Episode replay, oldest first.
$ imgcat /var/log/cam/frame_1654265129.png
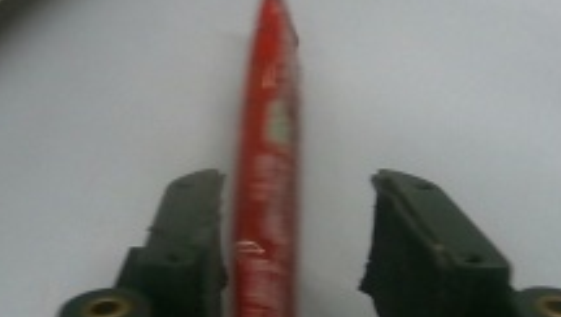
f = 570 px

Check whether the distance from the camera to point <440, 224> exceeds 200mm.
No

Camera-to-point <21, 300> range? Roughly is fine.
~115mm

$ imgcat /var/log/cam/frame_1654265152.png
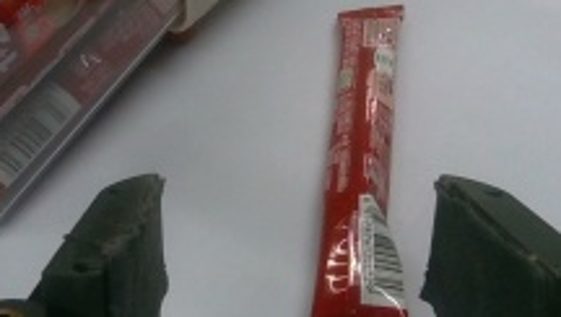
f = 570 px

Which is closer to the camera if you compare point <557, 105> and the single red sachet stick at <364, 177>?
The single red sachet stick at <364, 177>

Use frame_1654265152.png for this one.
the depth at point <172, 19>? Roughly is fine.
~197mm

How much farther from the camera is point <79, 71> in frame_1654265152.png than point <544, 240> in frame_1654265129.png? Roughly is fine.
27mm

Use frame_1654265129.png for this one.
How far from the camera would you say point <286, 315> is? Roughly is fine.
~92mm

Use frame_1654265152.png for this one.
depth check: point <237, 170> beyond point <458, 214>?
Yes

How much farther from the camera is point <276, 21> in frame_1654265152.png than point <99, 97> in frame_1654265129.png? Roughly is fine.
96mm

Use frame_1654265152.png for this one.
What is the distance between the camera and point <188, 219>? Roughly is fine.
~174mm

